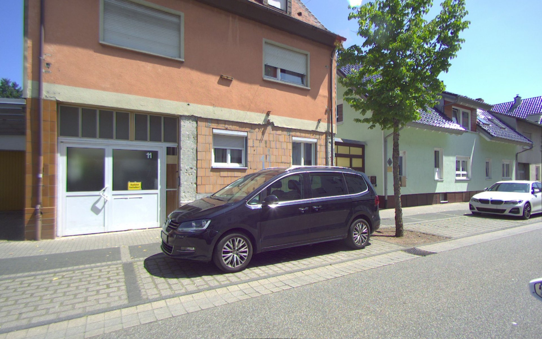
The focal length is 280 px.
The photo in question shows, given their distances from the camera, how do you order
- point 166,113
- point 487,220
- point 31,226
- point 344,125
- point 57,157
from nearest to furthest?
1. point 31,226
2. point 57,157
3. point 166,113
4. point 487,220
5. point 344,125

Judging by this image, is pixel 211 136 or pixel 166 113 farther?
pixel 211 136

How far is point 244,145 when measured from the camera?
9.55 metres

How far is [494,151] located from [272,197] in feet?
74.5

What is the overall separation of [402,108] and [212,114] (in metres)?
5.54

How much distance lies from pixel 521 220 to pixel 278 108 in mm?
9367

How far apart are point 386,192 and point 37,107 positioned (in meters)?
13.4

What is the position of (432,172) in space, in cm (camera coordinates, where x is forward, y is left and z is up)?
(1615, -927, -4)

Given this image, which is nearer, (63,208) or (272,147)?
(63,208)

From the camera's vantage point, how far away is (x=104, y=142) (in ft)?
24.7

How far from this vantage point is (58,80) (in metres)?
6.78

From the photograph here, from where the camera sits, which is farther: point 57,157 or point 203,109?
point 203,109

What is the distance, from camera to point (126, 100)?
7542mm

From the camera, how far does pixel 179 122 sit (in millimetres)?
8354

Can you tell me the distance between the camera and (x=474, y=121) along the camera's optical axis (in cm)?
1894

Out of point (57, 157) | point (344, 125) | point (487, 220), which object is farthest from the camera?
point (344, 125)

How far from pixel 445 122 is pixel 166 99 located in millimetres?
14485

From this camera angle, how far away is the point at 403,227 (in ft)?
27.3

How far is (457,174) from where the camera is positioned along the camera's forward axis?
58.4 feet

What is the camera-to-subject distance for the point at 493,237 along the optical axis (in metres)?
6.83

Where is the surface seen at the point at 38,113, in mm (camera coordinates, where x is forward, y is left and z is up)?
(6510, 5500, 1305)

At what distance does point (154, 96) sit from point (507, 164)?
1029 inches

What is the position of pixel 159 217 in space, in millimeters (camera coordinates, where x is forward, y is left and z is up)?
(8259, 3387, -1326)
